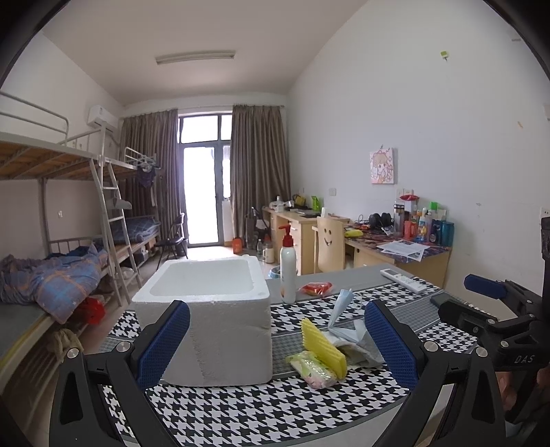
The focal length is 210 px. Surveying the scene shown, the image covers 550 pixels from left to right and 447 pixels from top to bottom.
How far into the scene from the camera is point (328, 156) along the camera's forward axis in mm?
2476

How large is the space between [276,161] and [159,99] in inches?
110.20

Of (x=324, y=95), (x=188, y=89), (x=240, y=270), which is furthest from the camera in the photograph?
(x=188, y=89)

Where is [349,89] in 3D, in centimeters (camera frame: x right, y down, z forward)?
(78.0, -161.4, 175.9)

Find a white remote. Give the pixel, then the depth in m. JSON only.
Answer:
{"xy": [407, 280], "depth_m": 0.568}

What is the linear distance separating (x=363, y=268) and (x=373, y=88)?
172.1cm

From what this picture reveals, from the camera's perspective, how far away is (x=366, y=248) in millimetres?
1046

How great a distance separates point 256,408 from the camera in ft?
0.75

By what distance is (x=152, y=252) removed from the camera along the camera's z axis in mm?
3127

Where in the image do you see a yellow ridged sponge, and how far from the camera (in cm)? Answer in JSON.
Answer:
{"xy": [323, 343], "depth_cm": 29.2}

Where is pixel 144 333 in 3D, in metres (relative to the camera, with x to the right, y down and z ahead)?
(-0.059, 0.042, 0.074)

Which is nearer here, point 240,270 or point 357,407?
point 357,407

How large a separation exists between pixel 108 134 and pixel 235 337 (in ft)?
14.07

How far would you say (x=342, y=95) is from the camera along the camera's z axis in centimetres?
191.1

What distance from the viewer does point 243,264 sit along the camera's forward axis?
0.39 metres

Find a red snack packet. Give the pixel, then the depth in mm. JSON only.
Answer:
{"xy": [316, 288], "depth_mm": 571}

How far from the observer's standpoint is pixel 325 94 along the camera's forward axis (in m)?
2.26

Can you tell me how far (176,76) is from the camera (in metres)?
2.48

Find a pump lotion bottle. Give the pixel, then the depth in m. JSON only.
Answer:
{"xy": [288, 268], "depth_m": 0.512}

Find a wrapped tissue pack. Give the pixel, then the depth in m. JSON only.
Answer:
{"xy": [312, 369], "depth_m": 0.276}

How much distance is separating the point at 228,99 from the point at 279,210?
8.441 ft

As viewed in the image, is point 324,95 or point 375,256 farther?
point 324,95

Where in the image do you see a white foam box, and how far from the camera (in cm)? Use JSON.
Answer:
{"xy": [209, 309], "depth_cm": 23.1}
